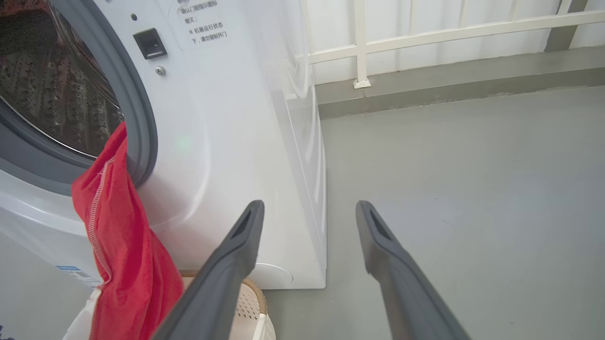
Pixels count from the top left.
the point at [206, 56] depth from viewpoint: 7.0 in
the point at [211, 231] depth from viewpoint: 12.8 in
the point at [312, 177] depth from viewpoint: 14.3 in
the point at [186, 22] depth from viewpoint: 6.4 in
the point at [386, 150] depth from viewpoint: 29.0 in
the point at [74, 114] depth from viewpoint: 17.3 in
